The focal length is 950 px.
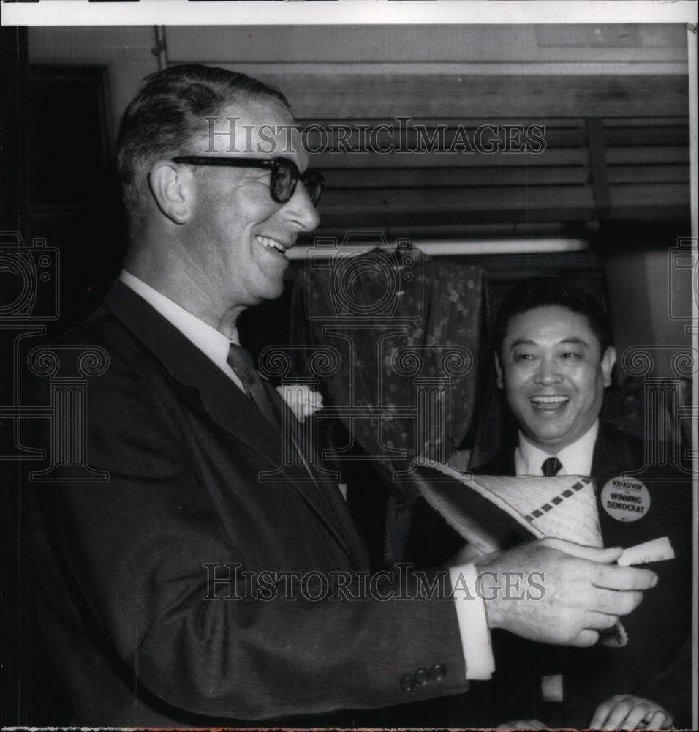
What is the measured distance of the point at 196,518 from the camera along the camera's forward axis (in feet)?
7.23

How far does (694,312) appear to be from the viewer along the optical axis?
2.68 m

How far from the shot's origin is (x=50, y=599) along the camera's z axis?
93.7 inches

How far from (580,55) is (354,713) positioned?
190 centimetres

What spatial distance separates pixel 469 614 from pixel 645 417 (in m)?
0.84

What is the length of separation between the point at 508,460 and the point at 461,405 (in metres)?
0.20

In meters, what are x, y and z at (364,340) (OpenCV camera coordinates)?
(0.04, -0.07, 2.64)

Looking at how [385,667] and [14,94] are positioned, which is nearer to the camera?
[385,667]

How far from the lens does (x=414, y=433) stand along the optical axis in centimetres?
261

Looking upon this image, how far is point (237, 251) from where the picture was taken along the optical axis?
97.5 inches

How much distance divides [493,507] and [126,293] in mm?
1108

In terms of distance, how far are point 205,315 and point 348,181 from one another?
0.57 metres

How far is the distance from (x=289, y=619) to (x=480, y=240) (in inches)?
45.8

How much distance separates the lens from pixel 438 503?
2.57 meters

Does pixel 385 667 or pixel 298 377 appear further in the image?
pixel 298 377

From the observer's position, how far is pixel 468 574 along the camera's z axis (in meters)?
2.32

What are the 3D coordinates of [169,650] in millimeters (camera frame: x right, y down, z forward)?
(-404, 637, 2131)

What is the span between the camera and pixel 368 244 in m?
2.65

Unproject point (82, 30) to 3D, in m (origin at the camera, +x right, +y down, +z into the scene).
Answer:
(-0.75, -0.94, 2.67)

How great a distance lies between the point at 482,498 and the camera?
255 centimetres
